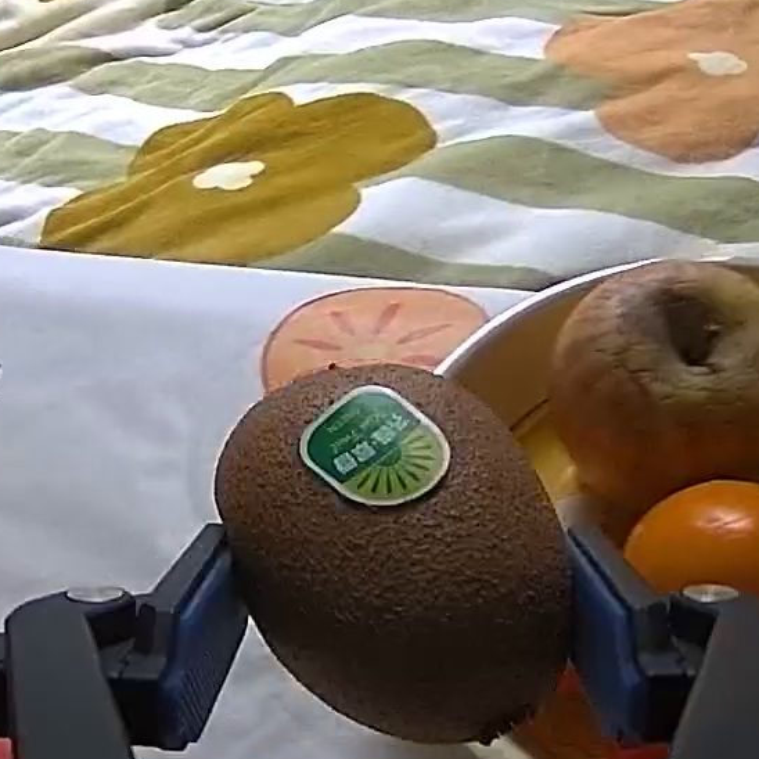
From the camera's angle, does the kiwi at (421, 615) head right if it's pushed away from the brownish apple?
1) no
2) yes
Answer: 1
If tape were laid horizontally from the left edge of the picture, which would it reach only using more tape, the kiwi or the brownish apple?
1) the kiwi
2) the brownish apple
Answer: 2
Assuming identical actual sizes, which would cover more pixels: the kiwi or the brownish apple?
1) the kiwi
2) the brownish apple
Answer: 1
